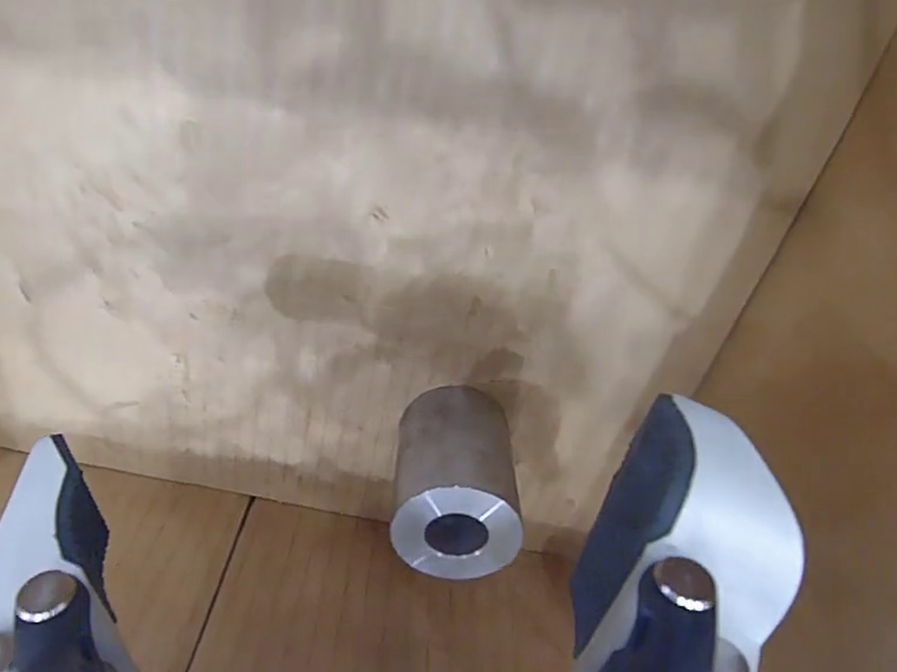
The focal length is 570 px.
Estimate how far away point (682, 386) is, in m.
0.194
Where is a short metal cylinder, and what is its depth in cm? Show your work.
Location: (457, 477)
Opposite edges: (456, 385), (456, 579)
Apparent size = 579 - 385 = 194 px
Real size: about 6.3 cm
Distance from the camera = focal length * real size / apparent size = 570 * 6.3 / 194 = 18.5 cm
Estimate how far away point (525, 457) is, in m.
0.217
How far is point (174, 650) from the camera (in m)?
0.189
